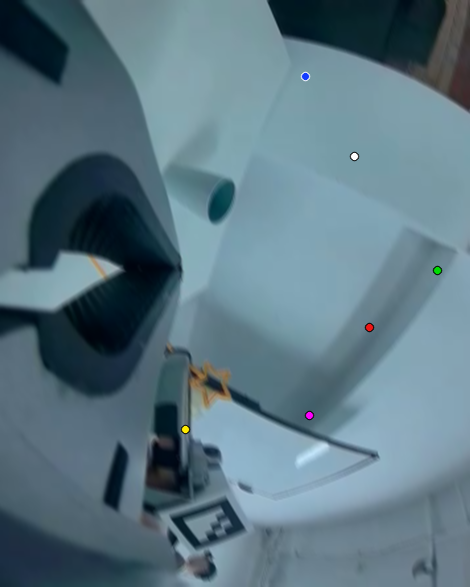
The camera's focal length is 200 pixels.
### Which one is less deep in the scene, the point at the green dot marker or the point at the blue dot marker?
The point at the blue dot marker.

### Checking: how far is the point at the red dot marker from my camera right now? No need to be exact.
About 730 millimetres.

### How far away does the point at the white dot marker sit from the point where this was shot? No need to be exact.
About 389 millimetres.

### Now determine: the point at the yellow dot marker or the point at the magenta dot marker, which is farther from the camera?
The point at the magenta dot marker.

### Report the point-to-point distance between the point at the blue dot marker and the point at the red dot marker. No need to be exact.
About 952 millimetres.

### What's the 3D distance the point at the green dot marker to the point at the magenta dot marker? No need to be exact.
About 1021 millimetres.

